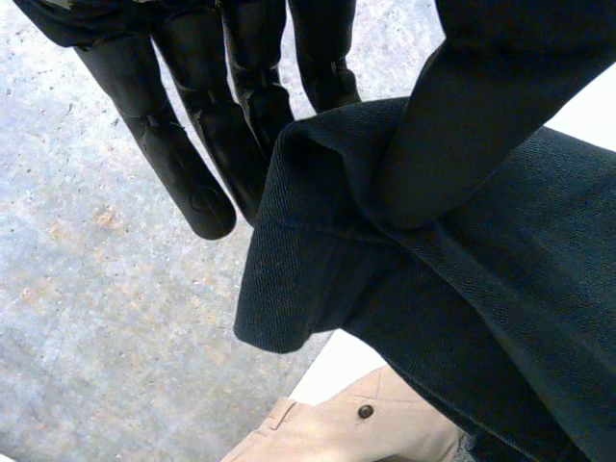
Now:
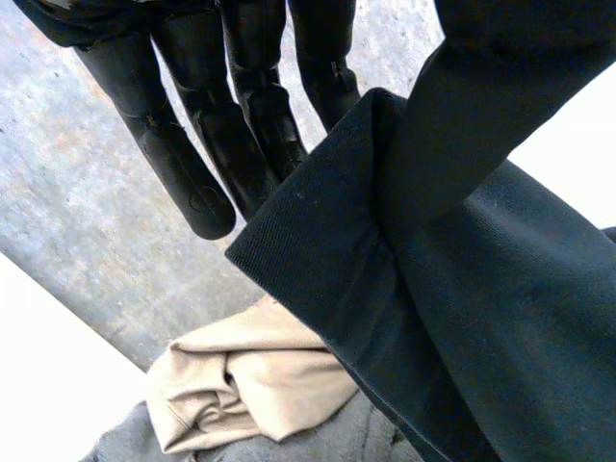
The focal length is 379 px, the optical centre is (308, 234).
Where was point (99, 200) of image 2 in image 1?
[77, 347]
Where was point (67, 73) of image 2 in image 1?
[23, 226]
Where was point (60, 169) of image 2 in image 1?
[28, 326]
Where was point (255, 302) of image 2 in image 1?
[269, 411]
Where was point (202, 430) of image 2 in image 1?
out of view
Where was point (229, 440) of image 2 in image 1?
out of view
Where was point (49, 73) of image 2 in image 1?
[4, 230]
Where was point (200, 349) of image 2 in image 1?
out of view
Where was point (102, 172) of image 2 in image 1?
[75, 316]
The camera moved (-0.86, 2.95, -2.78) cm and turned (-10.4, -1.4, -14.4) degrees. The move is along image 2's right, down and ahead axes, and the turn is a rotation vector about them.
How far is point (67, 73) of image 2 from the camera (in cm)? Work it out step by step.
Same point in image 1: (23, 226)
Lens distortion: small
With the camera's turn undone = (23, 226) rotated by (10.4, 1.4, 14.4) degrees = (47, 86)
Parallax in x = 47 - 67 = -20 px
Pixels from centre = 47 - 308 = -261 px
Depth = (focal length * move right - pixels from centre * move ahead) / parallax = (379 * (-0.86) - (-261) * (-2.78)) / (-20) = (-325.94 - 725.58) / (-20) = -1051.52 / (-20) = 52.6 cm
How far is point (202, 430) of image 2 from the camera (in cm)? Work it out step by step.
Same point in image 1: out of view, so can't triangulate
Depth by eye: about 35.1 cm
